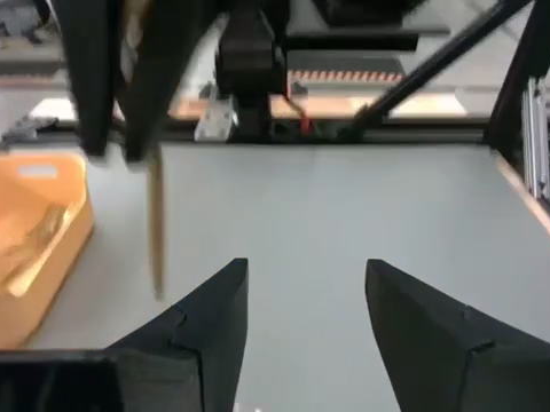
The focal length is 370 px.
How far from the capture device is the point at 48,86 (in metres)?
2.98

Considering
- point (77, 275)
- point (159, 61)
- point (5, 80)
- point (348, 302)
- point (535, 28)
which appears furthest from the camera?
point (5, 80)

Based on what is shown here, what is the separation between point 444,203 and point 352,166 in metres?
0.12

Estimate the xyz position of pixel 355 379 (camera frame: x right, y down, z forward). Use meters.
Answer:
(0.063, 0.136, 0.289)

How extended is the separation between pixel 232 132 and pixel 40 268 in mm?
315

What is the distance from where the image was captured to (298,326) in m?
0.33

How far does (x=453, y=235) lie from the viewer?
0.41 meters

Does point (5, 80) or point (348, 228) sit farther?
point (5, 80)

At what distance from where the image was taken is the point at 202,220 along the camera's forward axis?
429 mm

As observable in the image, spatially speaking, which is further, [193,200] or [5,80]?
[5,80]

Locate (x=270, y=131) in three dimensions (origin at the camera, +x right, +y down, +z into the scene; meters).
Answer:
(-0.006, -0.111, 0.551)

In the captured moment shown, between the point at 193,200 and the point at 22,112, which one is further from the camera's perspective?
the point at 22,112

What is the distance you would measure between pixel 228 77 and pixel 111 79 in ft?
1.40

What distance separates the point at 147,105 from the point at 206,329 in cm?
4.6

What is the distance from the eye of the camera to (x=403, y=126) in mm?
567

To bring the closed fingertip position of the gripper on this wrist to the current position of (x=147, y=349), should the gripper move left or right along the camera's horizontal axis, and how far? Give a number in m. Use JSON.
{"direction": "left", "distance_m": 0.030}

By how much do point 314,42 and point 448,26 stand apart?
290 millimetres

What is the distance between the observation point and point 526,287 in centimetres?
35.3

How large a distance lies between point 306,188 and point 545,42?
0.34 m

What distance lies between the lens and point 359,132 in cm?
53.5

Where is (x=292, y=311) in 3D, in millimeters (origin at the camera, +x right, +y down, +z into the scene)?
(16, 96, 336)

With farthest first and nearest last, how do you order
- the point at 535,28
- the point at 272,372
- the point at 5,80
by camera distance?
the point at 5,80, the point at 535,28, the point at 272,372

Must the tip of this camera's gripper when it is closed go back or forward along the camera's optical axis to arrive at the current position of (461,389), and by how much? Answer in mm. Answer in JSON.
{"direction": "back", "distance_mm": 48}

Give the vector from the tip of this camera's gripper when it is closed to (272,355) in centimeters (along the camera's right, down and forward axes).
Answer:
(-1.2, 10.4, 19.6)

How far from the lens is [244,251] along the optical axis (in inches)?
15.47

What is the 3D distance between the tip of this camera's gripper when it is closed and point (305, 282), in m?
0.26

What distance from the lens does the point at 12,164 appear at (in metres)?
0.41
